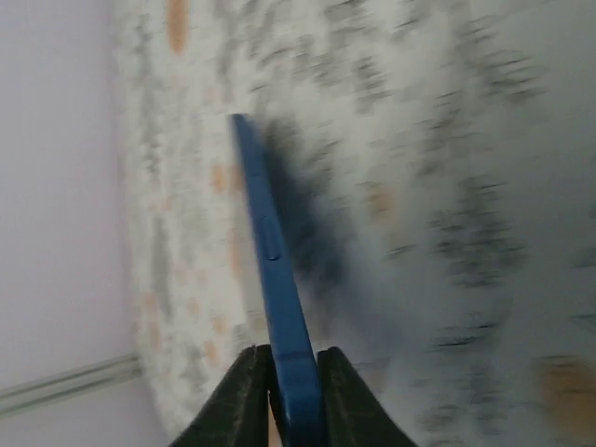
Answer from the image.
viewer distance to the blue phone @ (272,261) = 100 mm
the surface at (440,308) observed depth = 113 mm
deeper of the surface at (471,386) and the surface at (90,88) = the surface at (90,88)
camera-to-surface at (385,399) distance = 138 mm
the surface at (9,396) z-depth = 568 mm
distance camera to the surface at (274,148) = 180 mm
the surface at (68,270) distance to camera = 558 mm
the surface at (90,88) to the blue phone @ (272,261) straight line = 496 mm
